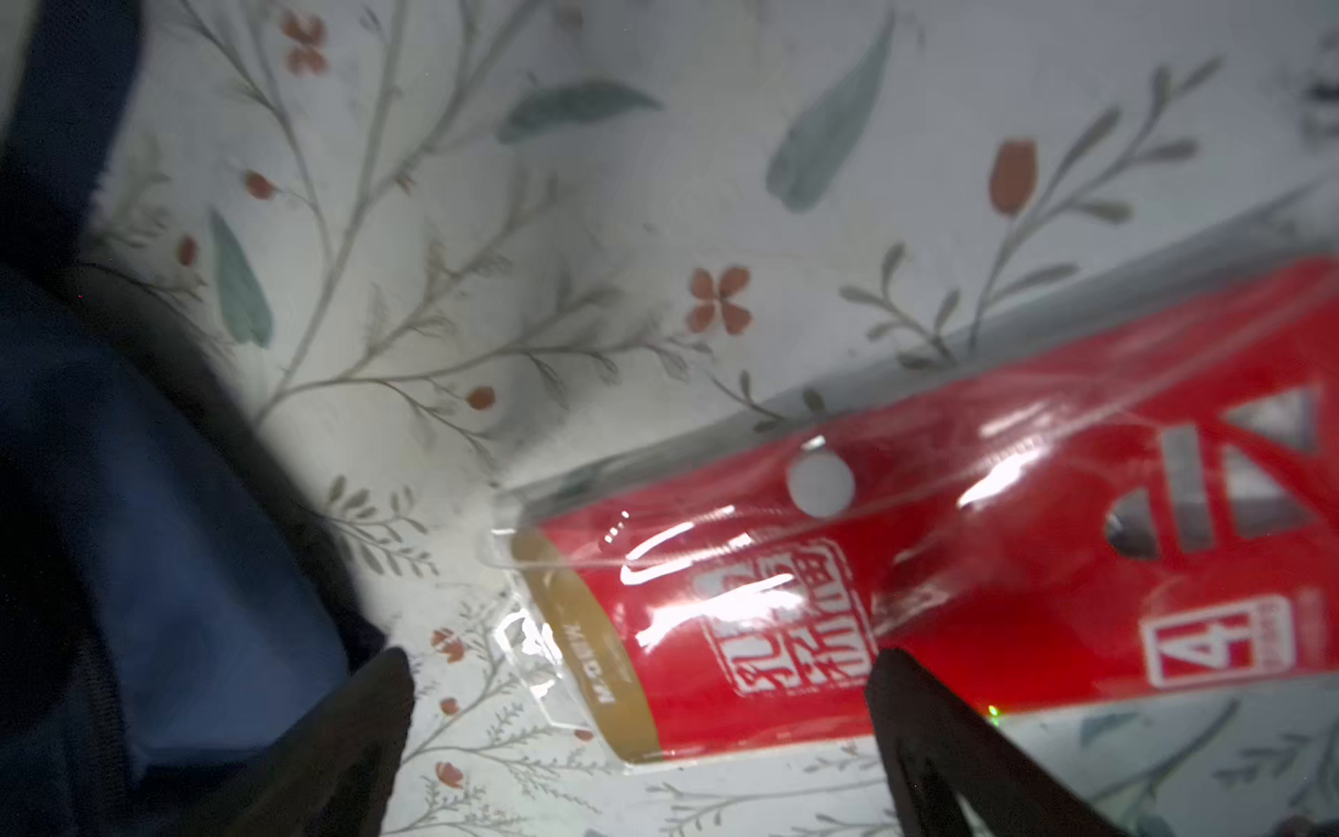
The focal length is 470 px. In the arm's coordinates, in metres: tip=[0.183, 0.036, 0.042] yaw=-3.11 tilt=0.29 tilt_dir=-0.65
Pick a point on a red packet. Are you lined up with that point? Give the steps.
Red packet: pixel (1015, 579)
Where the gripper would land: (660, 600)
Gap right in the image ~ 0.073 m
Gap up in the image ~ 0.017 m
Image right, in the arm's axes = (cos(yaw), sin(yaw)) = (cos(-3.11), sin(-3.11)) = (-1.000, -0.032)
Image up, in the arm's axes = (-sin(yaw), cos(yaw)) = (0.032, -1.000)
Move = gap right * image right + gap up * image up = 0.073 * (-1.000, -0.032) + 0.017 * (0.032, -1.000) = (-0.072, -0.019) m
Target = tip + move = (0.183, 0.036) + (-0.072, -0.019) = (0.111, 0.017) m
Distance to move = sqrt((-0.072)**2 + (-0.019)**2) = 0.074 m
Lined up (within 0.02 m)? 0.074 >= 0.02, so no
